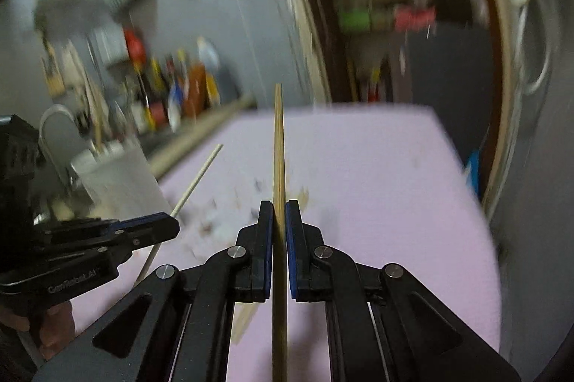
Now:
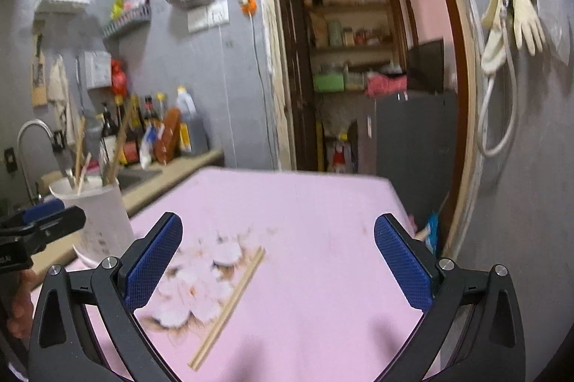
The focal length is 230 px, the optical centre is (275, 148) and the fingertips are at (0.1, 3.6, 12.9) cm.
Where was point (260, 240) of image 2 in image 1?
[302, 181]
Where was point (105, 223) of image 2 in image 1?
[129, 187]
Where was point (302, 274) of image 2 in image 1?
[352, 215]
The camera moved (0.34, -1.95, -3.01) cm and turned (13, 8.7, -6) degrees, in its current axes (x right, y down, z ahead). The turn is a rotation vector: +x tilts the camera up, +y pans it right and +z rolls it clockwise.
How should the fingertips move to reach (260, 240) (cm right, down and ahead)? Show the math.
Match in image 1: (302, 181)
Lens distortion: small
Without the rotation = (302, 181) rotated by (-13, -8.7, 6) degrees = (261, 238)
Disparity in y = 238 - 240 = -2 px, too small to triangulate
Depth ≈ 30.8 cm
Right of the camera ≈ -2.1 cm
Down from the camera ≈ 13.2 cm
Offset = (right, down, depth) - fingertips = (-2.1, 13.2, 30.8) - (0.1, 3.6, 12.9) = (-2.2, 9.6, 17.9) cm
Between the fingers? no
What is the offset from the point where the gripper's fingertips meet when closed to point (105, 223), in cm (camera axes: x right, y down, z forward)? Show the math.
Match in image 1: (129, 187)
Lens distortion: too large to triangulate
Depth ≈ 20.5 cm
Right of the camera ≈ -20.0 cm
Down from the camera ≈ 8.9 cm
Offset = (right, down, depth) - fingertips = (-20.0, 8.9, 20.5) - (0.1, 3.6, 12.9) = (-20.1, 5.3, 7.6) cm
Between the fingers? no
